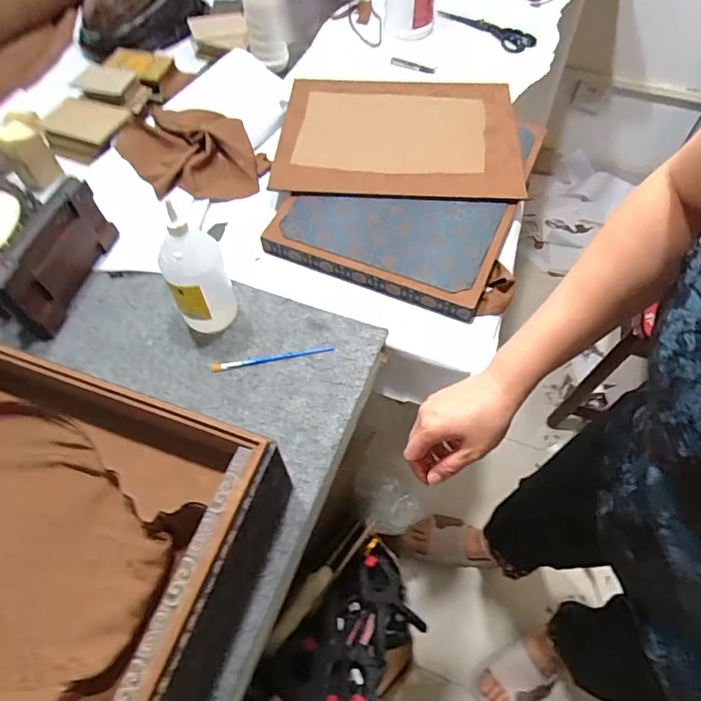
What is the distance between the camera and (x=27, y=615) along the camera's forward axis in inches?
17.77

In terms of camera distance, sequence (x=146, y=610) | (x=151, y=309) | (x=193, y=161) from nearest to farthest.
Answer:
1. (x=146, y=610)
2. (x=151, y=309)
3. (x=193, y=161)

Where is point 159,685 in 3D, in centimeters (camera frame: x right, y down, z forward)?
(-14.1, 24.8, 35.8)

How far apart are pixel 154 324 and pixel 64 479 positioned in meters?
0.260

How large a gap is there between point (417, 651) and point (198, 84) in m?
1.417

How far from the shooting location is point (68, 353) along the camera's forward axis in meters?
0.670

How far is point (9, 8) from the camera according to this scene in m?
1.197

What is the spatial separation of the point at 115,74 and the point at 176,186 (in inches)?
12.99

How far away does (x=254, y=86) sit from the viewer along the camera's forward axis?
3.742ft

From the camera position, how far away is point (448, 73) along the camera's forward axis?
123.6 centimetres

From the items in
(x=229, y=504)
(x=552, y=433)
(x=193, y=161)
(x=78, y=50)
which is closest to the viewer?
(x=229, y=504)

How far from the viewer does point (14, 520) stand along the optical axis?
0.493 metres

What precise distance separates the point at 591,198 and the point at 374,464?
1.549m

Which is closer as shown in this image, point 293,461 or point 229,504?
point 229,504

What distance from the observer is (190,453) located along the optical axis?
0.504 m

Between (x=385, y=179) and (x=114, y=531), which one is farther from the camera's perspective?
(x=385, y=179)

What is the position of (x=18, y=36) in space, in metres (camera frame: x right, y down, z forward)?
(-0.861, -0.815, 1.258)

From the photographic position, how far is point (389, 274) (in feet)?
2.352

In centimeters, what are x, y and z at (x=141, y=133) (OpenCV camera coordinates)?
(-38.2, -39.7, 88.7)

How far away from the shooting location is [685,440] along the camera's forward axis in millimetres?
239

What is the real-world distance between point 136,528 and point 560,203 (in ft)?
6.196

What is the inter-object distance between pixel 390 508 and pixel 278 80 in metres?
0.963

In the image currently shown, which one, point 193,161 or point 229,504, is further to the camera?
point 193,161
